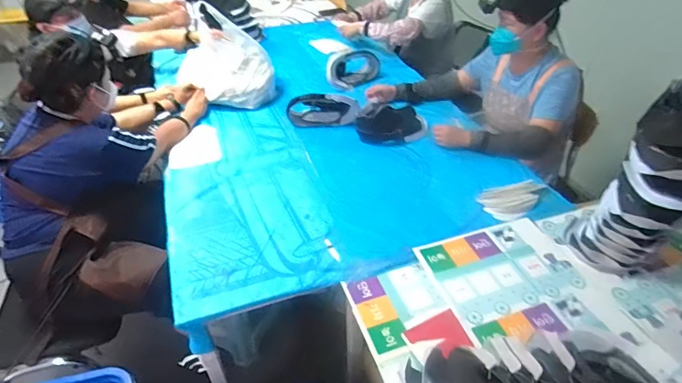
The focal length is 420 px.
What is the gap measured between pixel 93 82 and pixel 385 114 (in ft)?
3.23

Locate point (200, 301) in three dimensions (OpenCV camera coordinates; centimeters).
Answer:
(-36.2, 28.4, 109.2)

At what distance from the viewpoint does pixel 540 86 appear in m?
1.55

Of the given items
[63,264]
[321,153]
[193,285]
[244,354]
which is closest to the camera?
[193,285]

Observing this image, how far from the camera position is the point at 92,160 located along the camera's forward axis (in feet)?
4.30

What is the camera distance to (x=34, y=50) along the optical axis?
1.23 m

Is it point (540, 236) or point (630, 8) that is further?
point (630, 8)

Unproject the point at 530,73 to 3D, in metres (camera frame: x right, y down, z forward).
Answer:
(0.711, -0.444, 1.590)

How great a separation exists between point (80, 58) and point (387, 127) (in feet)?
3.38

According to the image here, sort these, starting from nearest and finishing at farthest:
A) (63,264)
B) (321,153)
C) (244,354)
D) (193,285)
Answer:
1. (193,285)
2. (63,264)
3. (321,153)
4. (244,354)

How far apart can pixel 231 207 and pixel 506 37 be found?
1.15 m

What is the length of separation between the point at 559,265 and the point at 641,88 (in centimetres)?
105.9

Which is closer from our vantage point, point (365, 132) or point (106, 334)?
point (106, 334)

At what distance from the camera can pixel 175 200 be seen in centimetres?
138.7

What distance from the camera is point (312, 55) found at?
232.6 cm

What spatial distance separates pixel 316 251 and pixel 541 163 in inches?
39.40

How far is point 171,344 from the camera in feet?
7.00

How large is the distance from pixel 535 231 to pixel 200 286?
96.6 centimetres

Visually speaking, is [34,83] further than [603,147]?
No

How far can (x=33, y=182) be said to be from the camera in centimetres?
126.9

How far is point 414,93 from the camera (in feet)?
6.14

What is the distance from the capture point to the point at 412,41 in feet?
7.48

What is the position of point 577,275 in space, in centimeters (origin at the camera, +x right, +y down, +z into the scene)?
(63.2, 22.5, 113.4)
